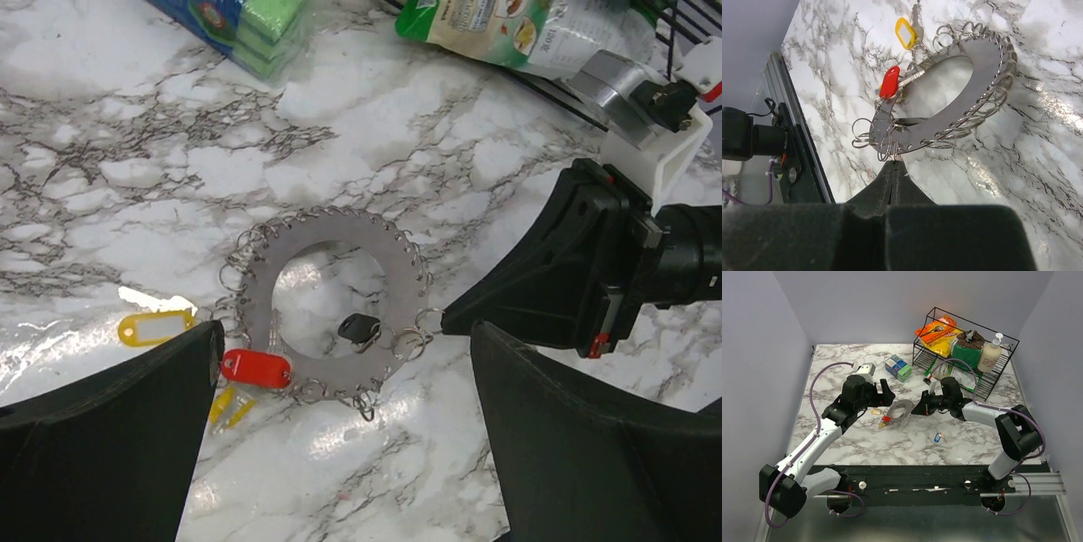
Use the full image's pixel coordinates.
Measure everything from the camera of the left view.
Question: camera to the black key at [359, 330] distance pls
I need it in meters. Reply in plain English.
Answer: The camera is separated from the black key at [359, 330] by 0.319 m.

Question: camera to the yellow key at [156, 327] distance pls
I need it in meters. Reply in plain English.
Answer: The camera is separated from the yellow key at [156, 327] by 0.305 m.

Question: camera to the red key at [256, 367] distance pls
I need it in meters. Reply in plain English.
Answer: The camera is separated from the red key at [256, 367] by 0.293 m.

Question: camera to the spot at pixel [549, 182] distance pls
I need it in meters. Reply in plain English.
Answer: The camera is separated from the spot at pixel [549, 182] by 0.473 m.

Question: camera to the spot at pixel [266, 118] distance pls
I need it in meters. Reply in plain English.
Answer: The camera is separated from the spot at pixel [266, 118] by 0.361 m.

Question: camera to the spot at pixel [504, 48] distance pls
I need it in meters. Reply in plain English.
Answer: The camera is separated from the spot at pixel [504, 48] by 0.401 m.

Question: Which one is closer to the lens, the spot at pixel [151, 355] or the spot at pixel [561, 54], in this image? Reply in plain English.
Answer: Of the spot at pixel [151, 355] and the spot at pixel [561, 54], the lower depth value goes to the spot at pixel [151, 355].

